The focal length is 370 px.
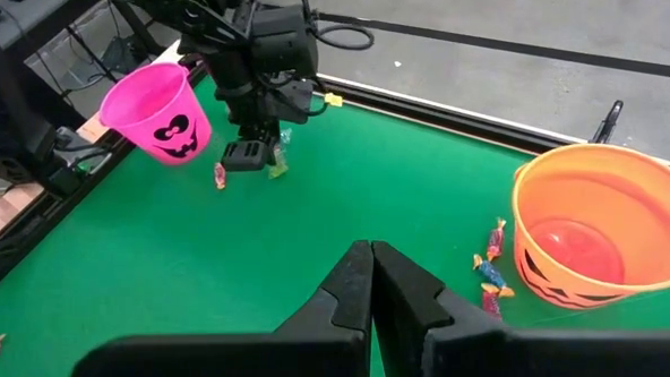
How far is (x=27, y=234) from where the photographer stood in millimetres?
615

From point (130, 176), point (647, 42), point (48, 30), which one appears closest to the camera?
point (130, 176)

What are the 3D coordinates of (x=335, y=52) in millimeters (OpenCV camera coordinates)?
(4, -811, 2205)

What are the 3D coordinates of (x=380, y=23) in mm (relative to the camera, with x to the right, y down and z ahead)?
(284, -1021, 2274)

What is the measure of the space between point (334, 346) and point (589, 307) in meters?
0.44

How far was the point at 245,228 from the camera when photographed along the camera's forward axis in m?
0.54

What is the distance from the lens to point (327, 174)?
21.99 inches

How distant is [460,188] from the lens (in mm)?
493

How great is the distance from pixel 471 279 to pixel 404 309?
0.39 meters

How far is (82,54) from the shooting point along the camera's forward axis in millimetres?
2674

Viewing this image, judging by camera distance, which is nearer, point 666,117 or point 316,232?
point 316,232

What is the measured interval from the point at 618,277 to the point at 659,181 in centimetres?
11.8

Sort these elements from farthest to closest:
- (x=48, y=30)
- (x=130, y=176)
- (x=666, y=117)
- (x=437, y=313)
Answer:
(x=666, y=117) > (x=48, y=30) > (x=130, y=176) > (x=437, y=313)

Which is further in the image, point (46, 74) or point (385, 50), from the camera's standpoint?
point (46, 74)

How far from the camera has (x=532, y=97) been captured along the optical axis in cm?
166.8

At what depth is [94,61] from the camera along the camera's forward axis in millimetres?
2547

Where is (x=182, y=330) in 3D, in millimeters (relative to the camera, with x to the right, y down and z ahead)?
(-196, 182, 472)

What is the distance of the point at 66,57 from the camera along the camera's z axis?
2.73 metres

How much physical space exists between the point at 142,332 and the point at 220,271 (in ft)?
0.41

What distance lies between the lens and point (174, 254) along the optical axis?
1.783 feet

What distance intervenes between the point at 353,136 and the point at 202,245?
28.5 cm

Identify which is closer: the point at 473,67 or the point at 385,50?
the point at 473,67

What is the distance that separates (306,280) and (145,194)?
0.34 m
